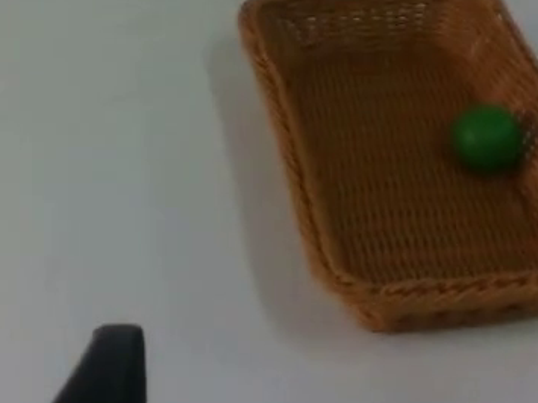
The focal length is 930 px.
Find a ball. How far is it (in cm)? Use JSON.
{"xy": [487, 137], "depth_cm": 61.4}
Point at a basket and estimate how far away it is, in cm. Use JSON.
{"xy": [288, 144], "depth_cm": 59.4}
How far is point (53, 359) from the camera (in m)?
0.542
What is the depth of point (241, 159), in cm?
66.7
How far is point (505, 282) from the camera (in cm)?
51.6
